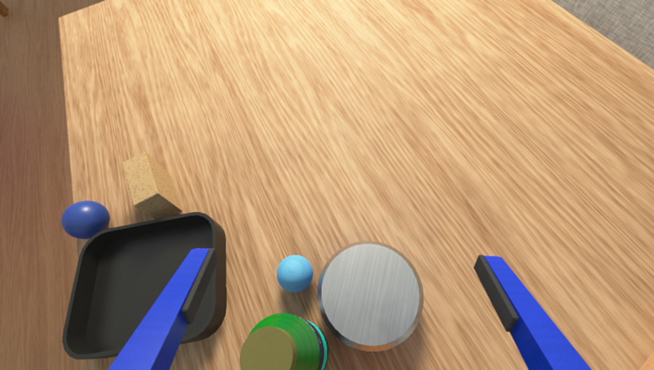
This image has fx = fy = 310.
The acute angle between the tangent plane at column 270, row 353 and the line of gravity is 90 degrees.
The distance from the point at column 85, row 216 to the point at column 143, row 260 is 7.0cm.
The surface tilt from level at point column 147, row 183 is 0 degrees.
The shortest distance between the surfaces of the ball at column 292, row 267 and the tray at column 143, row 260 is 5.3cm.
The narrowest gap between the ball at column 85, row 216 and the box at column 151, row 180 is 4.1cm.
